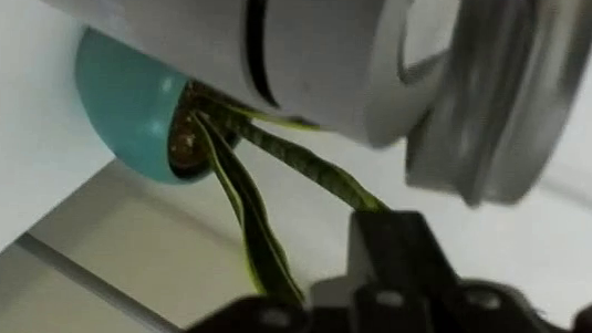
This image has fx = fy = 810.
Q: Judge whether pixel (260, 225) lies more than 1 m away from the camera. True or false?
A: False.
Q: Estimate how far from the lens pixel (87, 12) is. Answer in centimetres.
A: ~25.0 cm.
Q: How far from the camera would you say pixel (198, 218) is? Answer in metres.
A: ~1.302 m.
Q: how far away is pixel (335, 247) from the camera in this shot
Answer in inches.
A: ~42.1 in.
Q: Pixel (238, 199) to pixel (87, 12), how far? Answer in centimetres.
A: ~34.1 cm.
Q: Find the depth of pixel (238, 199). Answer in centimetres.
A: ~58.2 cm.
